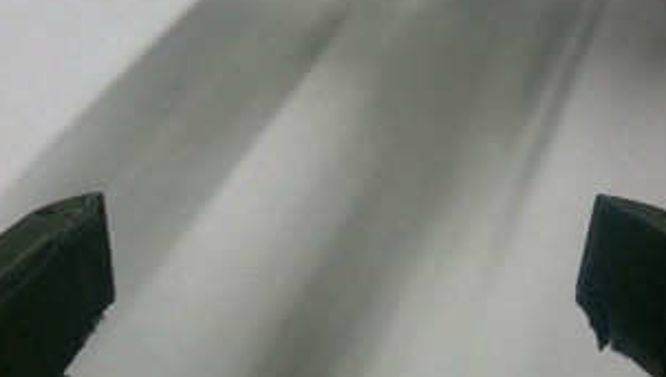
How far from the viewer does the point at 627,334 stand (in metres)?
0.083

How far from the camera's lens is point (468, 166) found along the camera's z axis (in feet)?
0.662

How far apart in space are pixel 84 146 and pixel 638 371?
0.220 m

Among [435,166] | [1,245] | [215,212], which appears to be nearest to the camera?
[1,245]

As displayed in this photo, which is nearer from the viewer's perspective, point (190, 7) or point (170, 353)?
point (170, 353)

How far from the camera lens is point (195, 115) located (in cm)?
19.0

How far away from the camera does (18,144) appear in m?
0.173

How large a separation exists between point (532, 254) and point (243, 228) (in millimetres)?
111

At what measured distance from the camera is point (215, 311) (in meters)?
0.161

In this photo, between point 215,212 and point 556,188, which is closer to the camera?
point 215,212

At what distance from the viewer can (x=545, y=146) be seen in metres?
0.213

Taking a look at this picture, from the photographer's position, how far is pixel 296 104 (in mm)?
200

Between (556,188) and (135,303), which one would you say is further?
(556,188)

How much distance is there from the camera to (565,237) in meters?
0.196

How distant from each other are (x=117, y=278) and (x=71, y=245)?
0.317 ft

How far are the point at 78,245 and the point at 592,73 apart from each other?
0.783 feet

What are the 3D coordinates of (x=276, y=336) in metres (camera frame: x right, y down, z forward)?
(-0.019, 0.050, 0.162)

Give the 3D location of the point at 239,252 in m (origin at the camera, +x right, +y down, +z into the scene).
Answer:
(-0.034, 0.023, 0.171)

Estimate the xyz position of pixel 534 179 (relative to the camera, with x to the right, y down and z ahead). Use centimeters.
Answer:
(8.4, -0.4, 20.5)

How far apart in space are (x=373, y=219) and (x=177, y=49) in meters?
0.111

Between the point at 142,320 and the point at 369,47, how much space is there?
0.490 feet

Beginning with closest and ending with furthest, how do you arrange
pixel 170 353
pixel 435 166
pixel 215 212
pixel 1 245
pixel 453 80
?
pixel 1 245 → pixel 170 353 → pixel 215 212 → pixel 435 166 → pixel 453 80

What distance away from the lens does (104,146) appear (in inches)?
7.03
